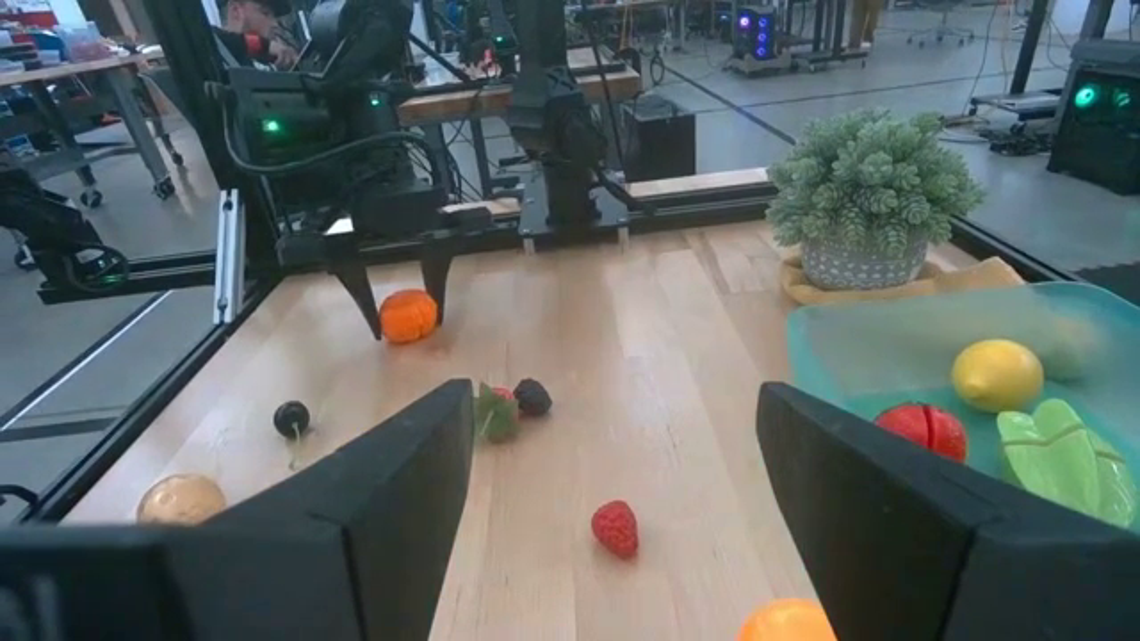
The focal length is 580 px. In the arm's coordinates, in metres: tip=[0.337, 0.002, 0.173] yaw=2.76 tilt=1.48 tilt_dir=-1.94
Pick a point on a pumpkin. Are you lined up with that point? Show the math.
Pumpkin: at (408, 316)
Spot straight below the gripper: below the picture
Error right in the picture: about -0.169 m
Error up in the picture: about 0.361 m
Picture right, in the arm's axes = (cos(yaw), sin(yaw)) = (cos(2.76), sin(2.76)) = (-0.928, 0.372)
Picture up, in the arm's axes = (-sin(yaw), cos(yaw)) = (-0.372, -0.928)
Move = error right * picture right + error up * picture up = -0.169 * (-0.928, 0.372) + 0.361 * (-0.372, -0.928) = (0.023, -0.398) m
Goal = tip + move = (0.337, 0.002) + (0.023, -0.398) = (0.360, -0.396) m
Distance to move = sqrt(0.023^2 + (-0.398)^2) = 0.399 m
Lined up (within 0.02 m)? 0.399 >= 0.02, so no
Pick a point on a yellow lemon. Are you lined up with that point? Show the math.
Yellow lemon: at (994, 373)
Spot straight below the gripper: below the picture
Error right in the picture: about 0.223 m
Error up in the picture: about 0.195 m
Picture right, in the arm's axes = (cos(yaw), sin(yaw)) = (cos(2.76), sin(2.76)) = (-0.928, 0.372)
Picture up, in the arm's axes = (-sin(yaw), cos(yaw)) = (-0.372, -0.928)
Move = error right * picture right + error up * picture up = 0.223 * (-0.928, 0.372) + 0.195 * (-0.372, -0.928) = (-0.279, -0.098) m
Goal = tip + move = (0.337, 0.002) + (-0.279, -0.098) = (0.058, -0.096) m
Distance to move = sqrt((-0.279)^2 + (-0.098)^2) = 0.296 m
Lined up (within 0.02 m)? 0.296 >= 0.02, so no
